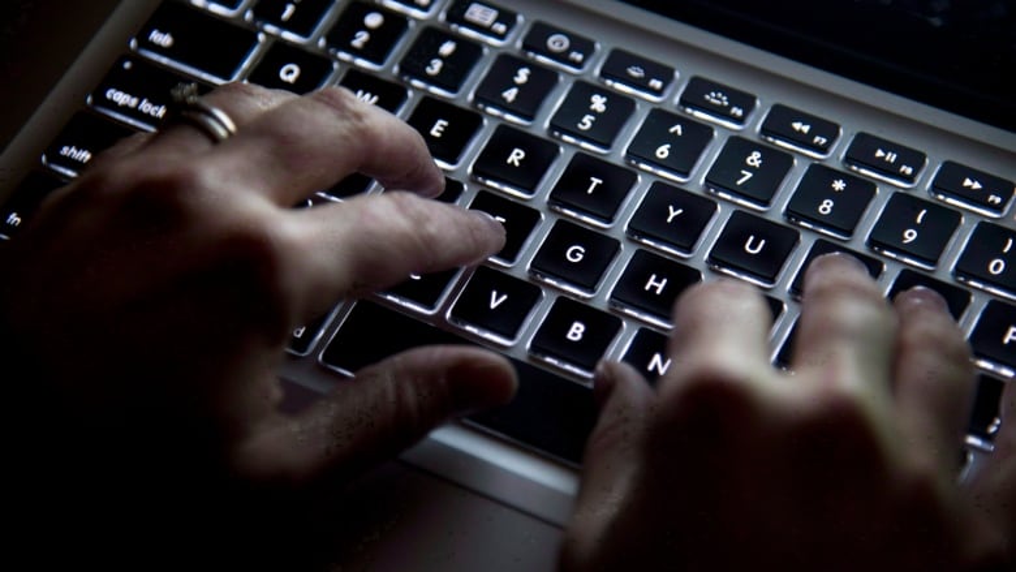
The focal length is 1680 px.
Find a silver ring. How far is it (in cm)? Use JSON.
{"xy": [202, 114], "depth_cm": 32.7}
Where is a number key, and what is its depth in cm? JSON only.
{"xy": [913, 229], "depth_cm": 33.8}
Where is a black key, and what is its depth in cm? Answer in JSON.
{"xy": [520, 420], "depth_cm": 32.3}
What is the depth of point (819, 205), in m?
0.341
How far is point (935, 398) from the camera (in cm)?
31.0
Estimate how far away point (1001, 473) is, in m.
0.310
